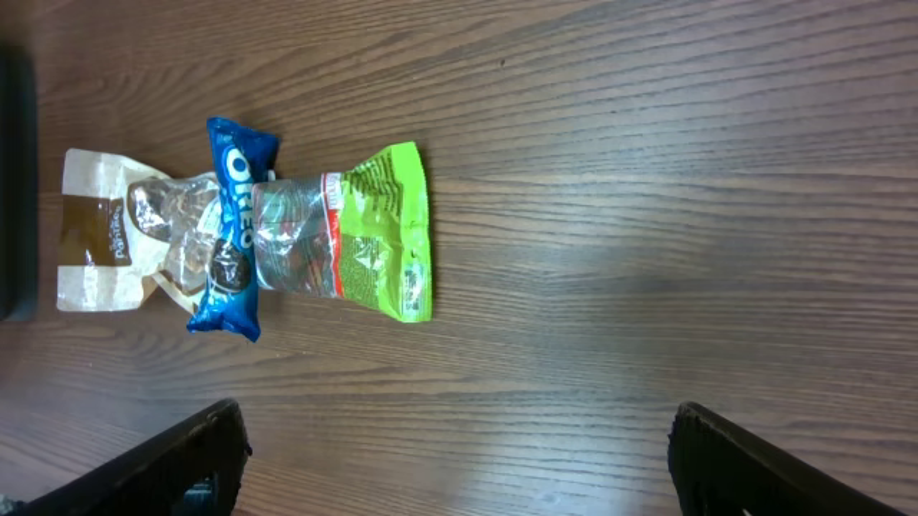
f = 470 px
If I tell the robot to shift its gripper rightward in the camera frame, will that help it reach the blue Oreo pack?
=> No
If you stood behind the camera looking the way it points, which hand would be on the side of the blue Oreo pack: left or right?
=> Left
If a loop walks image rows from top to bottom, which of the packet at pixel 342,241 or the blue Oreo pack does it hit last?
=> The packet
